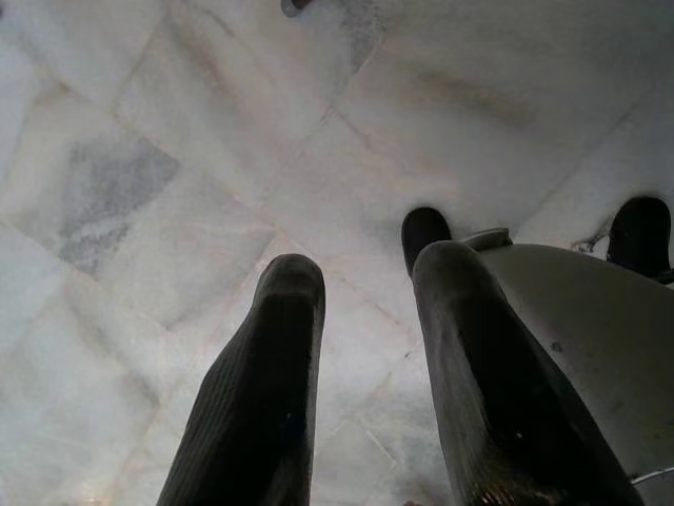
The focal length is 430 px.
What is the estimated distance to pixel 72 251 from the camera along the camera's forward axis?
687 millimetres

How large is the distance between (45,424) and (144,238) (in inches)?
15.34

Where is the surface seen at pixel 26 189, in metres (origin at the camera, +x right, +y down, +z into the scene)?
(-0.498, -0.098, 0.682)

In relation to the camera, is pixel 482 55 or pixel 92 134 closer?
pixel 482 55

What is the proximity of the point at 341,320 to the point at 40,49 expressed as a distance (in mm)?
617

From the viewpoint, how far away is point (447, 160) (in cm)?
60.3

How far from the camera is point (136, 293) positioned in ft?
2.246

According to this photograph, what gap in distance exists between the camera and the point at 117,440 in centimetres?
73.3

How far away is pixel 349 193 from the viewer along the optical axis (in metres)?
0.624

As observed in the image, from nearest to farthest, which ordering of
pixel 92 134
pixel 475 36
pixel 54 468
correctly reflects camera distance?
1. pixel 475 36
2. pixel 92 134
3. pixel 54 468

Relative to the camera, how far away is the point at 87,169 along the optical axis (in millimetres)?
665

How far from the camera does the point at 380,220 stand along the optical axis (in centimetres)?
62.5

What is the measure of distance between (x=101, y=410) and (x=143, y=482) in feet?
0.478

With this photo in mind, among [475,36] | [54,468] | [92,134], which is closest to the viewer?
[475,36]

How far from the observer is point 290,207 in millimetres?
635

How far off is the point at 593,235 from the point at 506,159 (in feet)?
0.533

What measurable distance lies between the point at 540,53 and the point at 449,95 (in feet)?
0.424

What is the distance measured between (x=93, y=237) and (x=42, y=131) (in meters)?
0.182

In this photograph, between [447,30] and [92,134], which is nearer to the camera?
[447,30]

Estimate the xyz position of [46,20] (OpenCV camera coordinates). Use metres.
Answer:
(-0.440, -0.346, 0.646)

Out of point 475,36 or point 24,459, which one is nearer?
point 475,36

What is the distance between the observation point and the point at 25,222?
0.691 meters

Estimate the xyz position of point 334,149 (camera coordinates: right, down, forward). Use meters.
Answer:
(-0.008, -0.145, 0.617)
